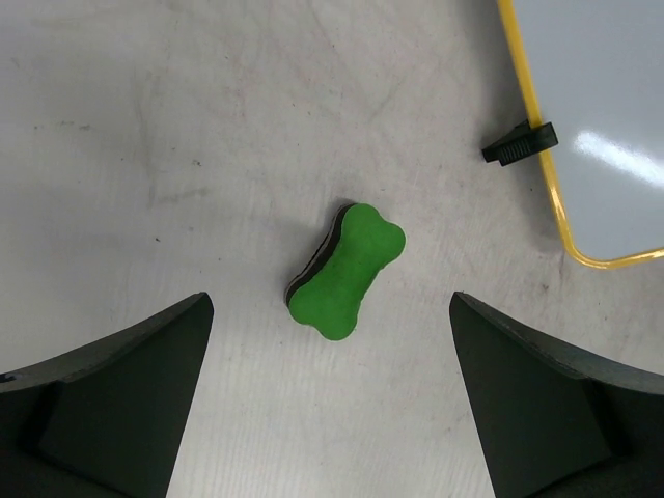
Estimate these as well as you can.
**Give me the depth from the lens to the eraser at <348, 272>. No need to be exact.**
About 213 mm.

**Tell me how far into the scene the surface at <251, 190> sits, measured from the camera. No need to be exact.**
About 210 mm.

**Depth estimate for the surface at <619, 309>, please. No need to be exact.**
About 298 mm.

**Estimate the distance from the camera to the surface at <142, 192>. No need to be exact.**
About 195 mm.

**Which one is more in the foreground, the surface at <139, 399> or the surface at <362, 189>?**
The surface at <139, 399>.

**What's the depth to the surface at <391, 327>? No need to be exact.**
About 247 mm.

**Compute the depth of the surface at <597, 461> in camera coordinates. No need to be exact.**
About 68 mm.

